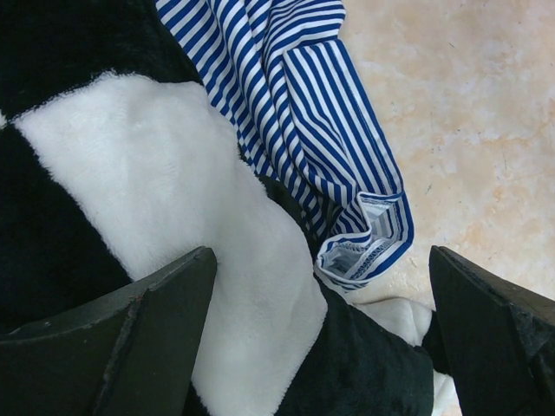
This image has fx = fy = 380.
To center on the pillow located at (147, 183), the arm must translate left.
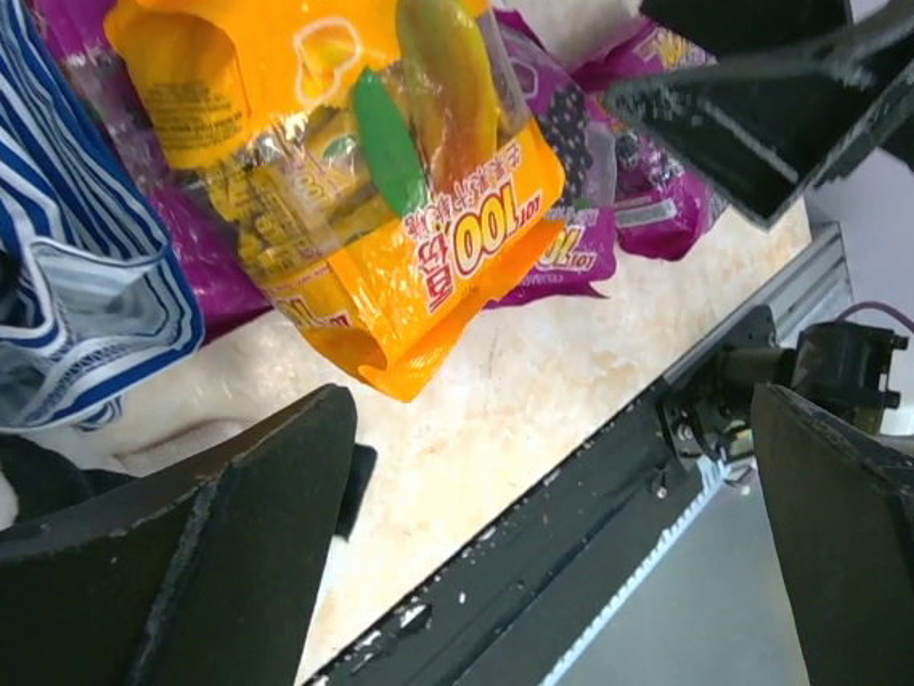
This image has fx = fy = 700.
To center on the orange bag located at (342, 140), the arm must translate left.
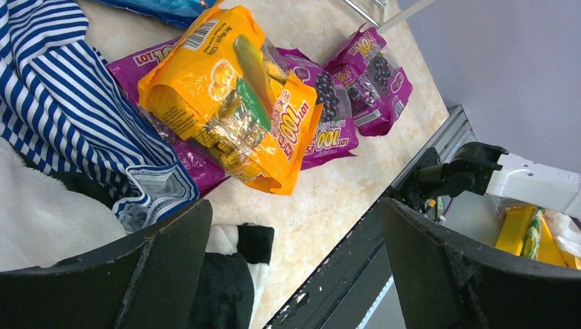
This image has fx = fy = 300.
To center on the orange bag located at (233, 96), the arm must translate left.
